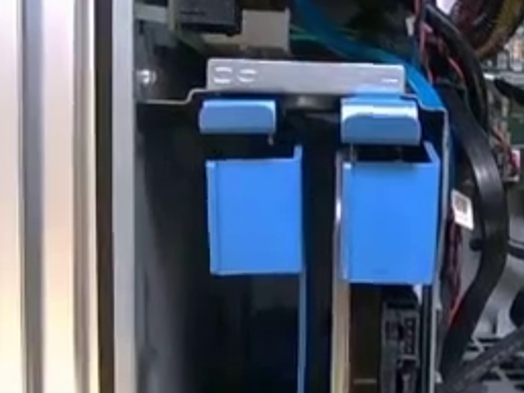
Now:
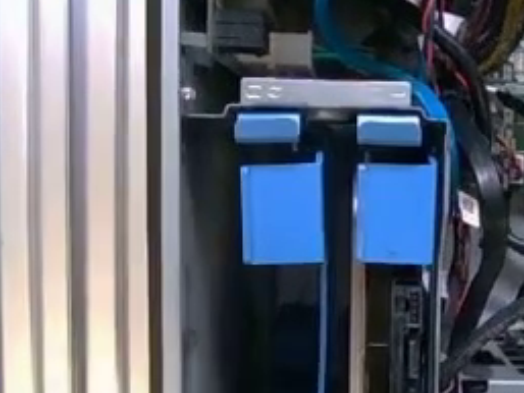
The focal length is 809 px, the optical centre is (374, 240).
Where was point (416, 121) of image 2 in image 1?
[413, 111]
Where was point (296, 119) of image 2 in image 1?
[272, 106]
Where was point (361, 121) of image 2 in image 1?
[347, 110]
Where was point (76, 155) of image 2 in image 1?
[30, 148]
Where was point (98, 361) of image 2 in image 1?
[55, 373]
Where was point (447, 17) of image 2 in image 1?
out of view
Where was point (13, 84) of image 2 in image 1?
out of view
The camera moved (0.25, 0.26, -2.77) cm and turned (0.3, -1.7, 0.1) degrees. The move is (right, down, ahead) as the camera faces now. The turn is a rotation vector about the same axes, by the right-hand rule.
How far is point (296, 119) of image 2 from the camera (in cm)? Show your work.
In image 1: (272, 106)
Lens distortion: small
Corrected for the turn = (272, 106) rotated by (-0.3, 1.7, -0.1) degrees = (296, 111)
Shift in y = 111 - 119 = -8 px, too small to triangulate
Estimated depth ~ 20.5 cm
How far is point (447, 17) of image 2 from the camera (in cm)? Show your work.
In image 1: out of view, so can't triangulate
Estimated depth ~ 30.2 cm
